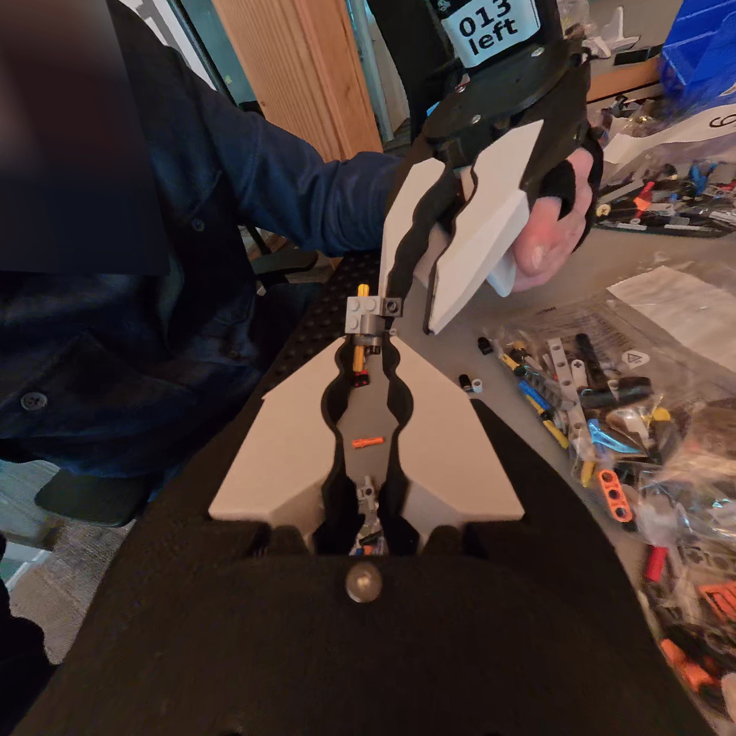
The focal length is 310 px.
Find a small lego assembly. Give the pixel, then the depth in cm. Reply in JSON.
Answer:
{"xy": [363, 314], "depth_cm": 13.3}

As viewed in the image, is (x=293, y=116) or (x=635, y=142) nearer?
(x=635, y=142)

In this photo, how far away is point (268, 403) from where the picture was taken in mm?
92

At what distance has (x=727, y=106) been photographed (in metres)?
0.283

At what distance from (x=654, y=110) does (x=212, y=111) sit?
1.667 feet

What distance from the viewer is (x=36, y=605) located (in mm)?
1108

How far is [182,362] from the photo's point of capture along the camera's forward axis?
34.4cm

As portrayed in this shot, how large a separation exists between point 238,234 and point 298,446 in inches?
16.72

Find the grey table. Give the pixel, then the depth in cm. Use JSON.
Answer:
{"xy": [515, 305], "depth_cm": 28.7}

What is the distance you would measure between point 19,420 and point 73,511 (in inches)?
11.26

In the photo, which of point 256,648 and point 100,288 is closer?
point 256,648

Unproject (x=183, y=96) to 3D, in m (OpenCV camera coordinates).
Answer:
(-0.194, -0.287, 0.326)

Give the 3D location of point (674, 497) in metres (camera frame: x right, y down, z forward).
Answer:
(0.140, 0.059, 0.141)

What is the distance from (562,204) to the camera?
154 millimetres

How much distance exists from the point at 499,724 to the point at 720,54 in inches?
23.24

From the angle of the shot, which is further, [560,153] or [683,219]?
[683,219]

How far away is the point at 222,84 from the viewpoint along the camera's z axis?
708 mm

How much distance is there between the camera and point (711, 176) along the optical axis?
0.273 meters

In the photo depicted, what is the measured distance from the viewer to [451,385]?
10.0 cm
